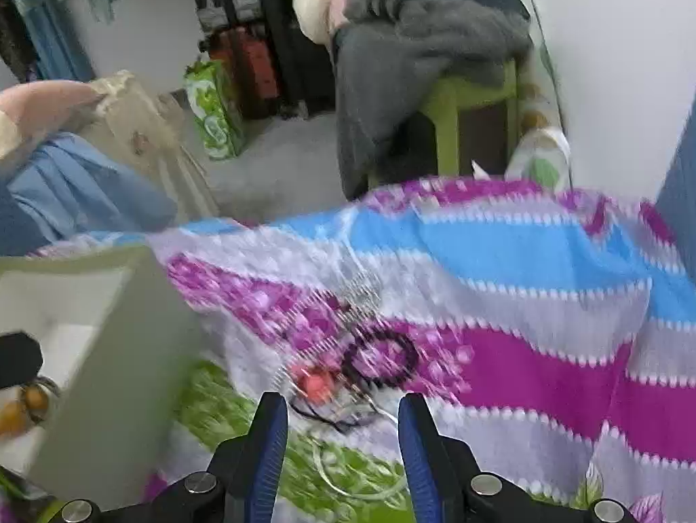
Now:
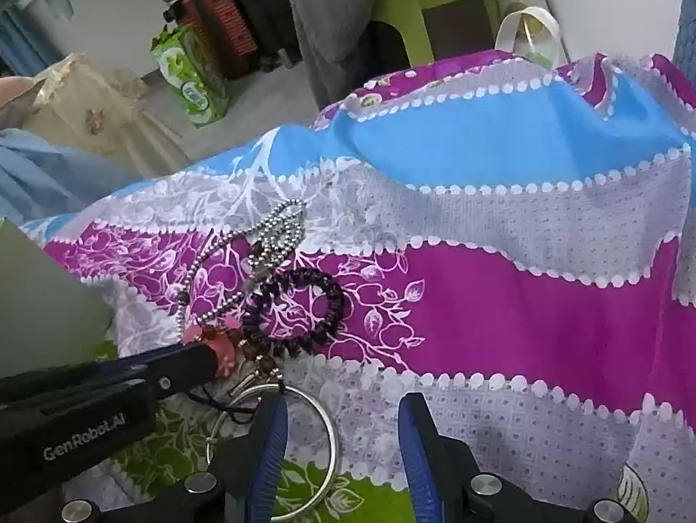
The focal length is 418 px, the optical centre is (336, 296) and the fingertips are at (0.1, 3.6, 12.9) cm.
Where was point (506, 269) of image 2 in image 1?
[525, 347]
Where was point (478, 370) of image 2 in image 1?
[507, 406]
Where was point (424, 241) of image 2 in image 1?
[476, 323]
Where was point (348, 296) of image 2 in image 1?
[418, 352]
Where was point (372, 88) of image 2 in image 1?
[428, 189]
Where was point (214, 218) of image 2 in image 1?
[309, 276]
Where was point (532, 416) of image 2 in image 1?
[539, 437]
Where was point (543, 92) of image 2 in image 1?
[562, 228]
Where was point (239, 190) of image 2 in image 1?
[326, 256]
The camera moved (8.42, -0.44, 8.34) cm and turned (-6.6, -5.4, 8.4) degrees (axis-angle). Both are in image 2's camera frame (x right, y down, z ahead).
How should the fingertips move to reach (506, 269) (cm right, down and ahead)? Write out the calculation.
Match in image 1: (525, 347)
Lens distortion: too large to triangulate
Estimated depth ≈ 17.6 cm
Right of the camera ≈ 7.6 cm
Down from the camera ≈ -1.2 cm
Offset = (right, down, depth) - fingertips = (7.6, -1.2, 17.6) - (0.1, 3.6, 12.9) = (7.5, -4.8, 4.7) cm
Would the fingertips close on that exact spot? no
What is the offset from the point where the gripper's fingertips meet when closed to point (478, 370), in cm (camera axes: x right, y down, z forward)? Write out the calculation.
Match in image 1: (507, 406)
Lens distortion: too large to triangulate
Estimated depth ≈ 15.9 cm
Right of the camera ≈ 5.7 cm
Down from the camera ≈ 3.0 cm
Offset = (right, down, depth) - fingertips = (5.7, 3.0, 15.9) - (0.1, 3.6, 12.9) = (5.6, -0.6, 3.0) cm
Would the fingertips close on that exact spot? no
